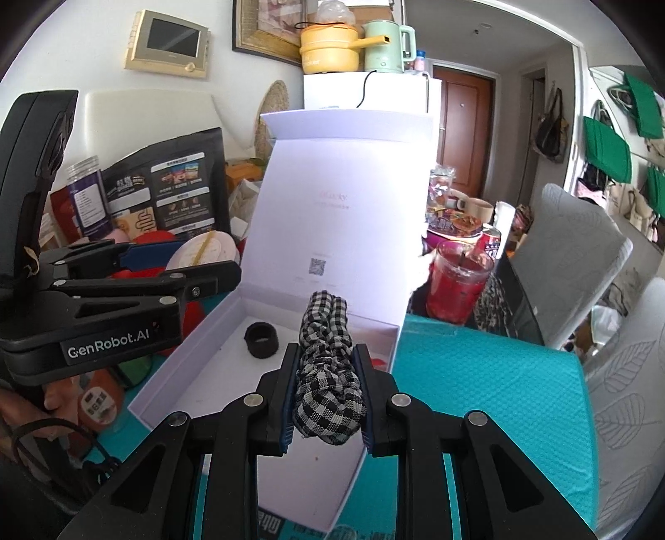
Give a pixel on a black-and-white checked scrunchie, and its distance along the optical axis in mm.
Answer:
(328, 374), 83 mm

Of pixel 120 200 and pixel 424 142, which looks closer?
pixel 424 142

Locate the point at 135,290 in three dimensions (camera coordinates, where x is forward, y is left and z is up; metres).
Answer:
(0.087, 0.082, -0.003)

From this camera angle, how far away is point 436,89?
635 millimetres

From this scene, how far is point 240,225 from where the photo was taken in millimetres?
387

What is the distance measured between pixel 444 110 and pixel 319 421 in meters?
3.902

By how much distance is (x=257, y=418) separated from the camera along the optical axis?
6.9cm

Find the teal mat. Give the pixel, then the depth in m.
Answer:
[491,395], 0.237 m

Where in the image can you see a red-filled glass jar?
(457, 287)

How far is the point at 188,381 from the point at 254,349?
0.094 m

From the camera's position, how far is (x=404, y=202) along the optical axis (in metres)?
0.271

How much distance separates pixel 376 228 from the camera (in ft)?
0.917

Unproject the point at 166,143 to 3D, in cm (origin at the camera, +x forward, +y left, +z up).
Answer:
(27.6, 23.2, 20.3)

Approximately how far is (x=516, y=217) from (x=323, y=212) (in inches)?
91.52

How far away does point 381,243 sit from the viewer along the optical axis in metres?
0.277

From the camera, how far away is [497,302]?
390 mm

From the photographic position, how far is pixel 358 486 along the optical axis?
0.181m

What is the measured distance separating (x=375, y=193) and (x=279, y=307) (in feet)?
0.606

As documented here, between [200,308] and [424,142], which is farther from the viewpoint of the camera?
[200,308]

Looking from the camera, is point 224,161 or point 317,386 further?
point 224,161
